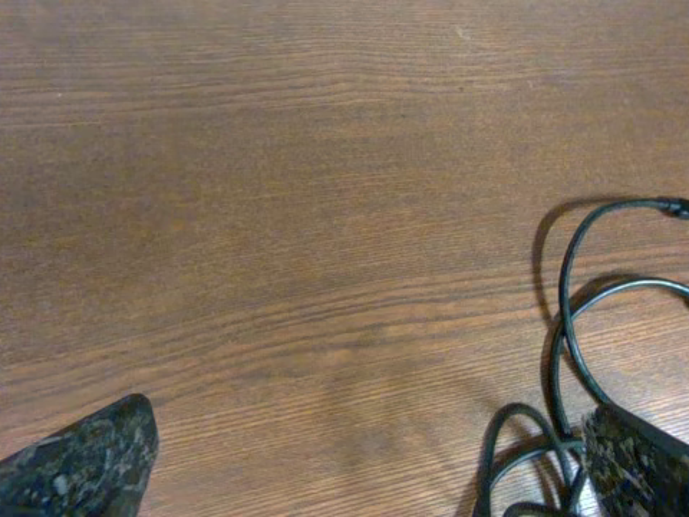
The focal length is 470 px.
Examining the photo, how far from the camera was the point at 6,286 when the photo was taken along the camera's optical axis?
25.3 cm

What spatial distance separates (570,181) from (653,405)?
155 millimetres

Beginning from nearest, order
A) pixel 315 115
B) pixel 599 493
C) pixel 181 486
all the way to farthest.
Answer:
pixel 599 493 → pixel 181 486 → pixel 315 115

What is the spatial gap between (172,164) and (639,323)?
1.015 ft

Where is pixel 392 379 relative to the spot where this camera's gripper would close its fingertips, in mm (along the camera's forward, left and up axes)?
(163, -20, -34)

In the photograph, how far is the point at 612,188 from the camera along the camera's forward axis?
0.32 metres

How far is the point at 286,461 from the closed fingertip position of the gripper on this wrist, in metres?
0.16

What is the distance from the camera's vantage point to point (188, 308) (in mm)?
259

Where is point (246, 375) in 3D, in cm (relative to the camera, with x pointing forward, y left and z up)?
(25.1, 5.1, -6.2)

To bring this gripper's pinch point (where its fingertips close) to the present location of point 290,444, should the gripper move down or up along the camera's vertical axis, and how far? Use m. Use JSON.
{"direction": "down", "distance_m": 0.062}

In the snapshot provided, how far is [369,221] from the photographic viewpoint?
0.29 m

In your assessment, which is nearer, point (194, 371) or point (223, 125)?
point (194, 371)

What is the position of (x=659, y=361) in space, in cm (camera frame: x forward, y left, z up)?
(28.0, -20.1, -6.5)

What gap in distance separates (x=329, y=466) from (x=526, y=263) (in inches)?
6.68

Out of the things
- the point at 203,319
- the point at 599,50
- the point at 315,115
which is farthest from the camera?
the point at 599,50

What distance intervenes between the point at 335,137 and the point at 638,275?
0.732 feet

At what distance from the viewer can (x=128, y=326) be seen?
253mm

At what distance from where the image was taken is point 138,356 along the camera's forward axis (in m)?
0.25

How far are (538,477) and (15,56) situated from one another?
0.40 metres

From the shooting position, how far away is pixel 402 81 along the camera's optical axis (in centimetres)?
32.8

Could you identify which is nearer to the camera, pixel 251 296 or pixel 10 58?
pixel 251 296

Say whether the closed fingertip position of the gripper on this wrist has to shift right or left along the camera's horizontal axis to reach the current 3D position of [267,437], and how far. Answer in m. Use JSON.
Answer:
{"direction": "left", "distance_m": 0.045}

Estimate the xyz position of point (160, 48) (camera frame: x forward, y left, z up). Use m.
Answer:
(0.312, 0.119, 0.137)

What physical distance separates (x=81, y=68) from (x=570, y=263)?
0.33m

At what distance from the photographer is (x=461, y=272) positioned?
0.933 feet

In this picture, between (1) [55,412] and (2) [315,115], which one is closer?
(1) [55,412]

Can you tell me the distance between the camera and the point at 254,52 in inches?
12.60
